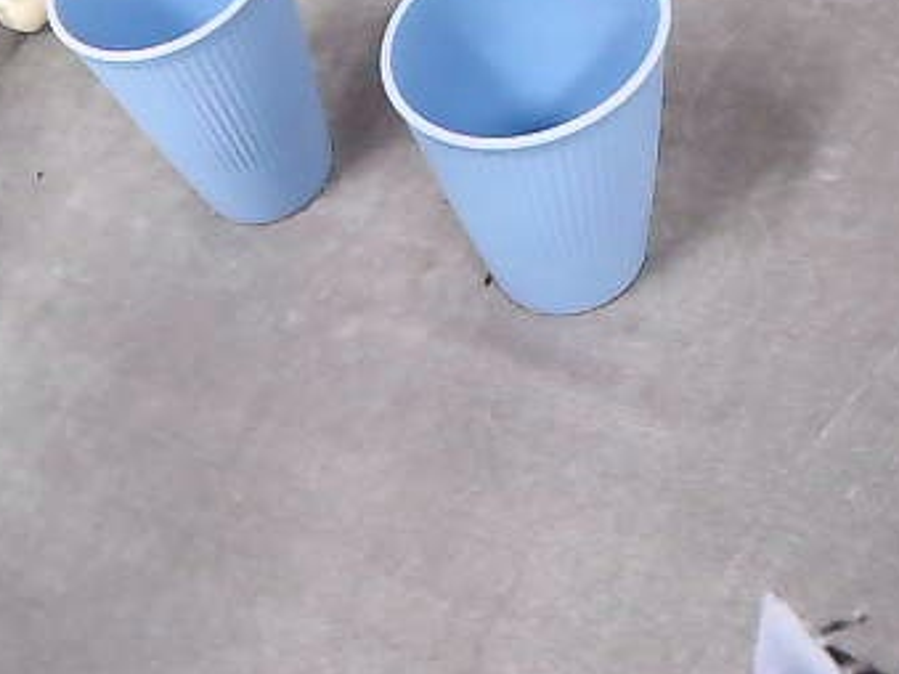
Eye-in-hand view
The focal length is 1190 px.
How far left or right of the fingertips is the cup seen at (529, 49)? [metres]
From here, 0.055 metres right.

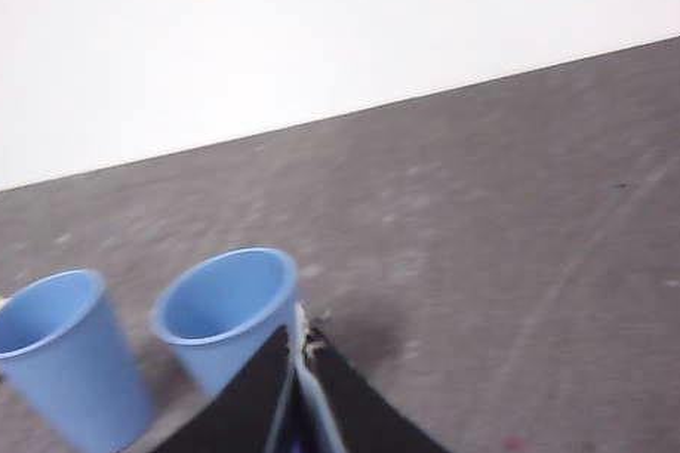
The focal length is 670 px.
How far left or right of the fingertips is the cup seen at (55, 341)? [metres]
From here, 0.141 metres left.

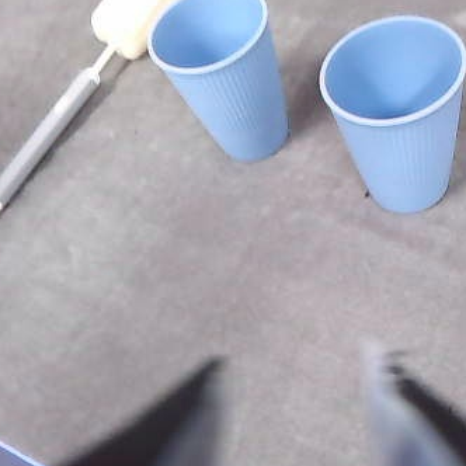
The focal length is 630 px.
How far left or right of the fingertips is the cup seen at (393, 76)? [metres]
From here, 0.059 metres right.

